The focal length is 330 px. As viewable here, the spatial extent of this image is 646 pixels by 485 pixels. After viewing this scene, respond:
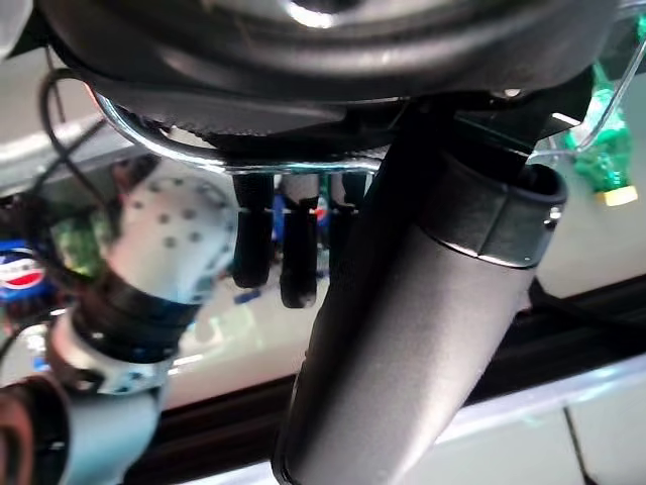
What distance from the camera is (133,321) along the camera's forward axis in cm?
20.9

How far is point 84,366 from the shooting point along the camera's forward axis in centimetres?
20.0

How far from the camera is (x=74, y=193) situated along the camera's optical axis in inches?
17.87

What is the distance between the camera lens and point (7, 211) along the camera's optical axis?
406 millimetres

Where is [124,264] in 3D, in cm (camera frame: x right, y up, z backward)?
(-13.6, -1.7, -21.3)

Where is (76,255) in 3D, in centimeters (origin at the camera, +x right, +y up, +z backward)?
(-37.7, -2.4, -47.8)

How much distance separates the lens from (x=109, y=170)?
1.389 feet

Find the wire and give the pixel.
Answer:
(252, 161)

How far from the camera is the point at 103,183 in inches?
17.60

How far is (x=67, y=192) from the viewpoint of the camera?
44.9cm

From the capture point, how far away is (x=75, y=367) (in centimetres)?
19.9
